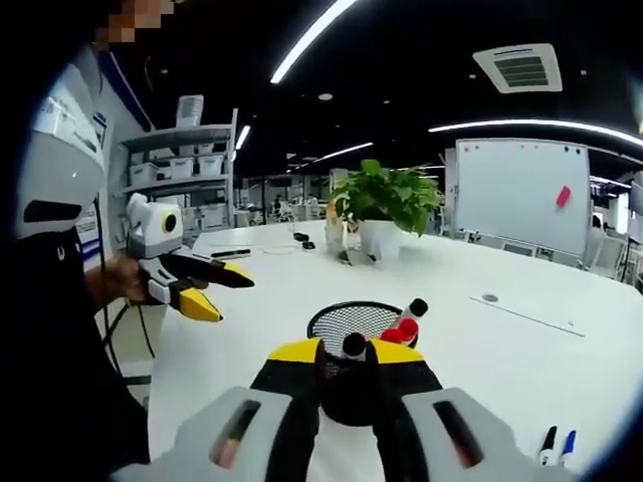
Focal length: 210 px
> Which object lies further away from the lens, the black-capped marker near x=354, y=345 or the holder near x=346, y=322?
The holder
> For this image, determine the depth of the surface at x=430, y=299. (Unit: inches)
About 15.8 inches
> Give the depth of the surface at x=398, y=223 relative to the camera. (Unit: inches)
About 24.7 inches
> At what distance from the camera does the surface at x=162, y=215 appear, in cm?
About 19.2 centimetres
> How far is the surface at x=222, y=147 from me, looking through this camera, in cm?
About 327.0 centimetres
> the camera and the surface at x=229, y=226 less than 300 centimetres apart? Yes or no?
Yes
